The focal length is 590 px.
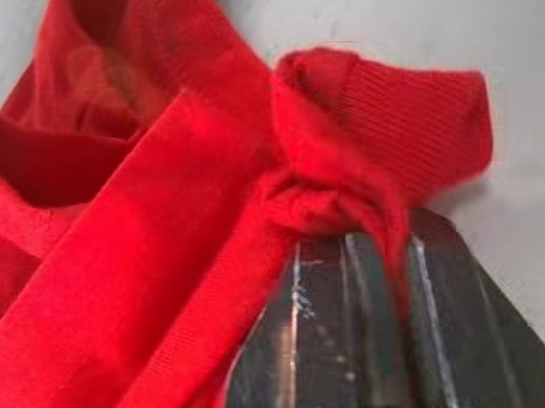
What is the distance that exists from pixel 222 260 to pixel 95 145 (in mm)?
51

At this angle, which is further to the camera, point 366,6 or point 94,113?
point 94,113

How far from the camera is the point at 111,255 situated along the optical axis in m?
0.104

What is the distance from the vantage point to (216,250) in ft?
0.343

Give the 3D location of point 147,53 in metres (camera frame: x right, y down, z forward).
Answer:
(-0.030, -0.037, 0.145)

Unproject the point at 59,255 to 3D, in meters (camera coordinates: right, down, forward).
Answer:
(-0.038, 0.009, 0.107)

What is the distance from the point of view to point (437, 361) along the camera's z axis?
0.057 m

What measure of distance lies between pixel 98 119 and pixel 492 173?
9.5cm

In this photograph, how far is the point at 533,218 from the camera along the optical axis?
0.080 meters

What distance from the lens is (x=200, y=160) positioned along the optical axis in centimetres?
11.0

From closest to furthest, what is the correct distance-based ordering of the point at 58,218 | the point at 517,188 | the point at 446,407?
the point at 446,407 → the point at 517,188 → the point at 58,218

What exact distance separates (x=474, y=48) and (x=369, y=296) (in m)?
0.046

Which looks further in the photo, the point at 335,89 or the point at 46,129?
the point at 46,129

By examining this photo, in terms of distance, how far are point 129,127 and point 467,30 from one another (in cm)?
8.1

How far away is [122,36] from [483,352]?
12.1 centimetres

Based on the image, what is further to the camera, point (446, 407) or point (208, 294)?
point (208, 294)

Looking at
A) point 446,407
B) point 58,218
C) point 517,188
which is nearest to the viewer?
point 446,407

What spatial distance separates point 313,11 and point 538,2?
42 mm

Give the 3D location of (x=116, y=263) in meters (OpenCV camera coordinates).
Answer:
(-0.027, 0.010, 0.104)

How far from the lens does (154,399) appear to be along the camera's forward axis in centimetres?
9.5

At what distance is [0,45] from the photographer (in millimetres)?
205

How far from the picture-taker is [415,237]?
7.1cm

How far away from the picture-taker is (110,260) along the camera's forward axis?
0.104m
